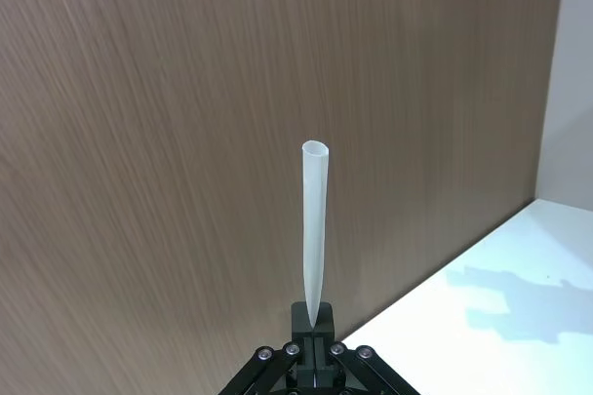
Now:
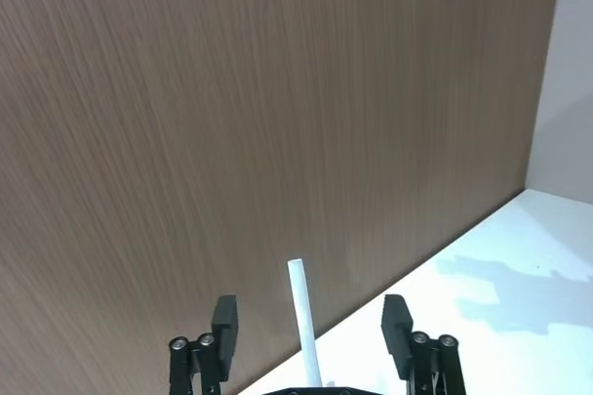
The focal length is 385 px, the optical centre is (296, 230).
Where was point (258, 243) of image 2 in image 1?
[273, 258]
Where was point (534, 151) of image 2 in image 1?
[542, 162]
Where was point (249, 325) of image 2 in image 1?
[264, 336]
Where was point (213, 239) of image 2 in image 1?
[230, 255]
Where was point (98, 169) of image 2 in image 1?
[126, 193]
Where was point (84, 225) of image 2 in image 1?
[113, 244]
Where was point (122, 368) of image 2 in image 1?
[146, 377]
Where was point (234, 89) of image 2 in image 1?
[248, 116]
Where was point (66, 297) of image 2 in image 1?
[97, 311]
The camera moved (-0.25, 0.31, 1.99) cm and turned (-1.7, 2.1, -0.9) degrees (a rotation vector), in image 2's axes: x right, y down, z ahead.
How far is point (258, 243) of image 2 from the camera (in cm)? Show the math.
Same point in image 1: (273, 258)
Lens distortion: small
Corrected for the turn = (273, 258) rotated by (1.7, -2.1, 0.9) degrees = (259, 246)
Disparity in y = 246 - 243 = 3 px, too small to triangulate
Depth by eye: about 35.1 cm
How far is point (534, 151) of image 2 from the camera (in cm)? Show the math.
Same point in image 1: (542, 162)
Lens distortion: small
Corrected for the turn = (542, 162) rotated by (1.7, -2.1, 0.9) degrees = (525, 156)
Disparity in x = 525 - 534 = -9 px, too small to triangulate
Depth by eye: about 59.8 cm
